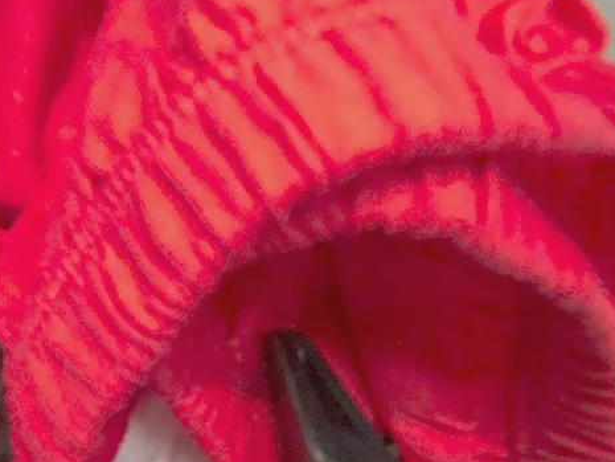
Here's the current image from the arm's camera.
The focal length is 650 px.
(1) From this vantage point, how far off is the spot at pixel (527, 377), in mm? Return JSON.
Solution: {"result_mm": 98}
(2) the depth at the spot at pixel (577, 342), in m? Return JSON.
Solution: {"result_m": 0.089}
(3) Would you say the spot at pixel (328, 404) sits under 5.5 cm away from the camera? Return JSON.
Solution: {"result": false}
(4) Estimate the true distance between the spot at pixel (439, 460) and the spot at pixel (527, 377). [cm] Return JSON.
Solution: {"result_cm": 1.9}
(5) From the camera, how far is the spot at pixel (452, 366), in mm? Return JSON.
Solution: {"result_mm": 103}
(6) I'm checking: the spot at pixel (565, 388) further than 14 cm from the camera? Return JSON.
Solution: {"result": false}
